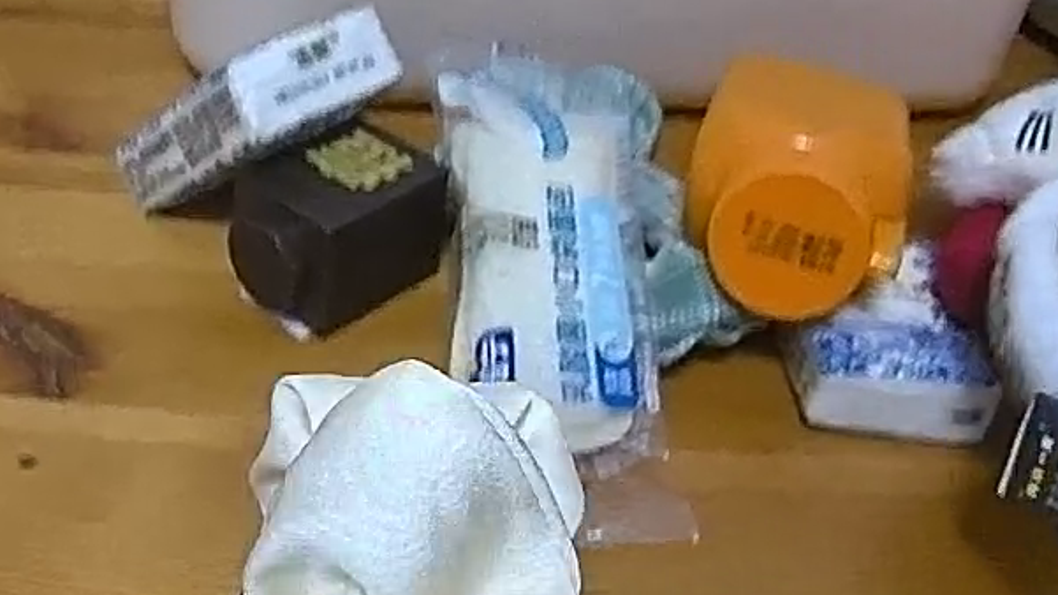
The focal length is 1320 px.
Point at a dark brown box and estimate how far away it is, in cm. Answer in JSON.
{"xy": [338, 229], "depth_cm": 29.2}
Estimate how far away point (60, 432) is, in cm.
27.8
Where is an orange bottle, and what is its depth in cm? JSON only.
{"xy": [801, 208], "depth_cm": 28.0}
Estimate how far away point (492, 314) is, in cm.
28.0
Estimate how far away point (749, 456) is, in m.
0.29
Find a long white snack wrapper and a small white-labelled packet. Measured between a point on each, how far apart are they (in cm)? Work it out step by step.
Long white snack wrapper: pixel (555, 261), depth ≈ 28.7 cm
Small white-labelled packet: pixel (264, 106), depth ≈ 29.4 cm
Offset across the image ≈ 7.3 cm
Depth offset = 29.4 − 28.7 = 0.7 cm
Straight-line distance = √(offset across the image² + depth offset²) = √(7.3² + 0.7²) = 7.3 cm
